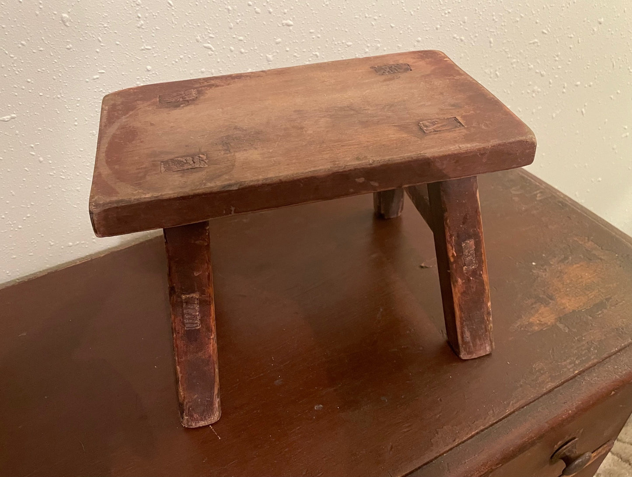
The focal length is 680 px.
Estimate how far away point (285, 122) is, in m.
0.494
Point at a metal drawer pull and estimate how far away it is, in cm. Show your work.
Location: (571, 457)
Edge pixels: (555, 450), (586, 465)
Size in the image = √((586 − 555)² + (465 − 450)²) = 34 px
Real size ≈ 2.9 cm
Depth = focal length × real size / size in the image = 680 × 2.9 / 34 = 58.0 cm
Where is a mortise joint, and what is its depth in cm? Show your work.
Location: (184, 163)
Edge pixels: (160, 167), (207, 160)
Size in the image = √((207 − 160)² + (167 − 160)²) = 48 px
Real size ≈ 3.2 cm
Depth = focal length × real size / size in the image = 680 × 3.2 / 48 = 45.3 cm
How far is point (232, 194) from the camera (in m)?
0.435
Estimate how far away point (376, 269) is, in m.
0.633
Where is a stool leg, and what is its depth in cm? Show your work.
Location: (193, 322)
Edge pixels: (186, 226), (201, 425)
Size in the image = √((201 − 186)² + (425 − 226)²) = 200 px
Real size ≈ 14.3 cm
Depth = focal length × real size / size in the image = 680 × 14.3 / 200 = 48.6 cm
